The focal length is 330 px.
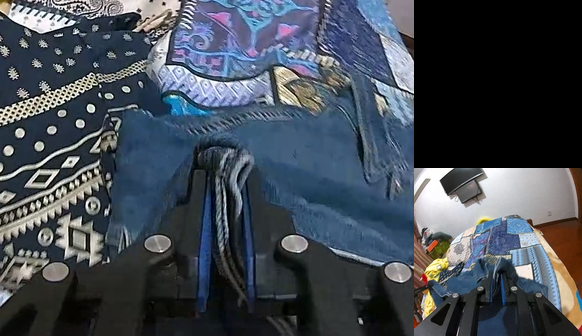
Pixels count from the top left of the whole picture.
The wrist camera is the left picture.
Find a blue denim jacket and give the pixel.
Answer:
(336, 180)

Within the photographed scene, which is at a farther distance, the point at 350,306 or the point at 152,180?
the point at 152,180

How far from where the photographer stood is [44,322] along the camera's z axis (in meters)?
0.057

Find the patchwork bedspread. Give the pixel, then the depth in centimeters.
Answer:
(260, 7), 40.1 centimeters

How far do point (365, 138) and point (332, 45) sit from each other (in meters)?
0.202

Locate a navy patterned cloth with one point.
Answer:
[21, 126]

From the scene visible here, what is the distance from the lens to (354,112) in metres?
0.303

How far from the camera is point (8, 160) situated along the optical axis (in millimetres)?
223

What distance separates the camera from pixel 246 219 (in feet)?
0.304

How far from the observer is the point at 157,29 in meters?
0.379

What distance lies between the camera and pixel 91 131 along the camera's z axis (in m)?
0.267

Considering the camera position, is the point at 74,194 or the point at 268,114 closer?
the point at 74,194

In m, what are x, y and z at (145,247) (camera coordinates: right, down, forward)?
(-0.016, 0.021, 0.083)

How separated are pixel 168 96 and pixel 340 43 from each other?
293 mm

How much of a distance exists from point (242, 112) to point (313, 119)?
0.066m

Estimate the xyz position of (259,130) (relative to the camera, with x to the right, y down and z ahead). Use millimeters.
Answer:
(44, -31, 275)

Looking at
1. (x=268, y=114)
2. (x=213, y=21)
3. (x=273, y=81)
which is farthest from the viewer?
(x=213, y=21)

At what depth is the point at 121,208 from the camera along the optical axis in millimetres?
220

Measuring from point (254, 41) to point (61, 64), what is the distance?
233 mm

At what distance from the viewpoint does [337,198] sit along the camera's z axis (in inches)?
10.70
